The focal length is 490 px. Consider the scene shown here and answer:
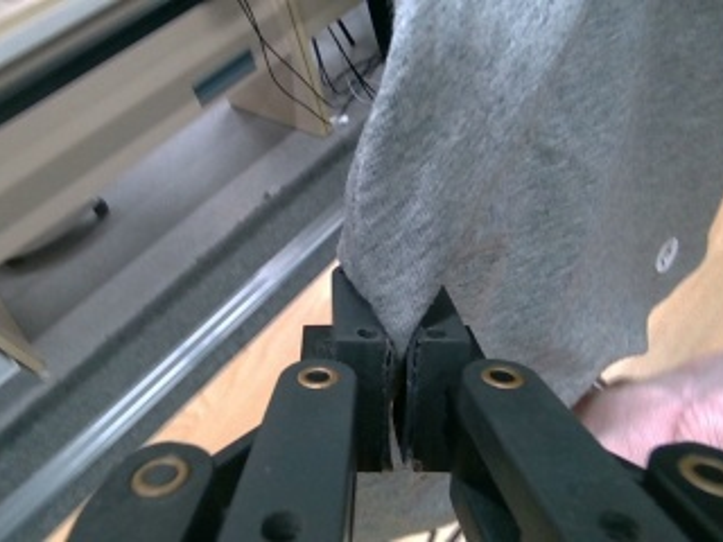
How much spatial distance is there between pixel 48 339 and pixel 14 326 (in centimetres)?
12.3

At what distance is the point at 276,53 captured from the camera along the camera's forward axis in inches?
56.76

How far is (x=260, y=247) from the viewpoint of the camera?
4.636 feet

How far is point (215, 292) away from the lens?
4.371 ft

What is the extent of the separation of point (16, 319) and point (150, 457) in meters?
1.718

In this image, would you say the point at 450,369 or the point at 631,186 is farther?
the point at 631,186

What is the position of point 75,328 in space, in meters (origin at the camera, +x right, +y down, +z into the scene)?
(-0.824, 0.166, 1.357)

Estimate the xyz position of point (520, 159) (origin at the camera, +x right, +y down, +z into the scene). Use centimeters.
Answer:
(3.3, -2.4, 10.6)

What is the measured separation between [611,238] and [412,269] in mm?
98

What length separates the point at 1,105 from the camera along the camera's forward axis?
2.317 ft

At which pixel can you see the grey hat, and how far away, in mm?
(550,170), 116 mm

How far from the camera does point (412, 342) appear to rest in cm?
8.6

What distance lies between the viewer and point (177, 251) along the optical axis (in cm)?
147.3

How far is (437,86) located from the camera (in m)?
0.079

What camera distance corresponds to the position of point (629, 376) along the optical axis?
36.4cm

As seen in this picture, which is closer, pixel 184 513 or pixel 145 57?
pixel 184 513

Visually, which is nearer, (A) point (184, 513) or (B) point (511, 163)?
(A) point (184, 513)

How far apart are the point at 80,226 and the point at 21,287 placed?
0.279 metres
